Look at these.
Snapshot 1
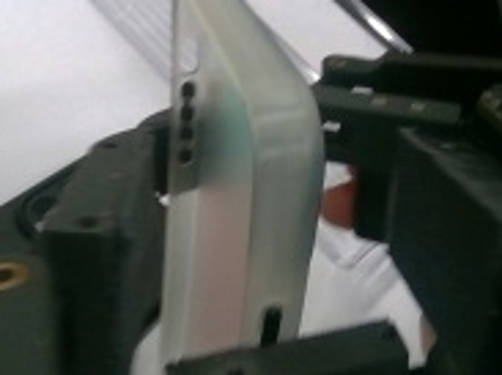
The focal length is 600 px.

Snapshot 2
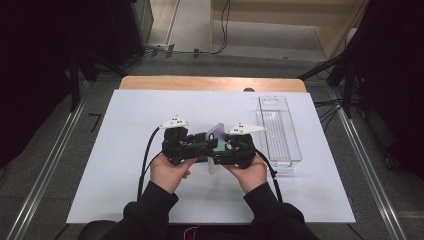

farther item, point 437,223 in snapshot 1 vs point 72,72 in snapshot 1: Point 72,72 in snapshot 1
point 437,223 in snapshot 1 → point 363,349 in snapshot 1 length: 1.0 inches
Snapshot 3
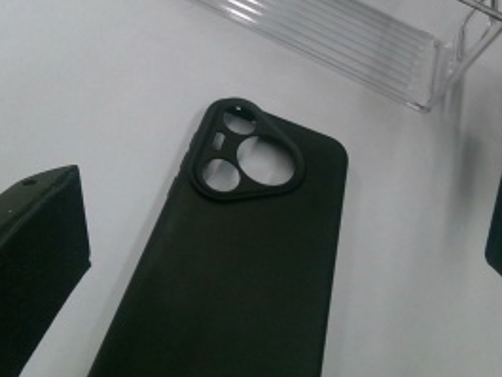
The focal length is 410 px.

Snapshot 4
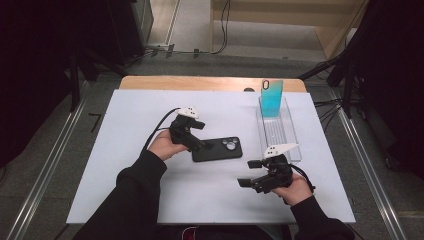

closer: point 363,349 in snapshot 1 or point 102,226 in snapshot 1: Point 102,226 in snapshot 1
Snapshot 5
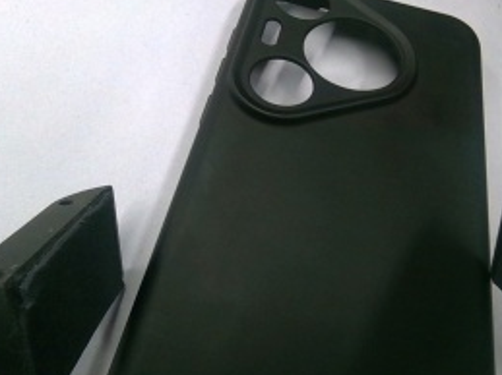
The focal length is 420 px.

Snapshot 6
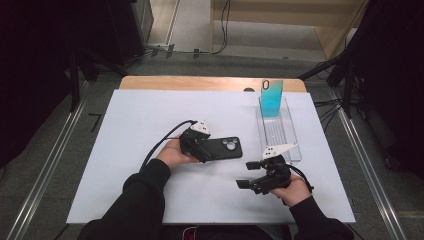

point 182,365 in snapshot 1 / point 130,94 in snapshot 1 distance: 9.8 inches
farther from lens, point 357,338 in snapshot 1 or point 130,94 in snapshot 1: Point 130,94 in snapshot 1
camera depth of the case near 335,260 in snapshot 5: 3.7 inches
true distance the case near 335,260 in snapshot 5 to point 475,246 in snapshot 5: 1.4 inches
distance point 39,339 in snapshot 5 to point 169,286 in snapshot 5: 1.2 inches
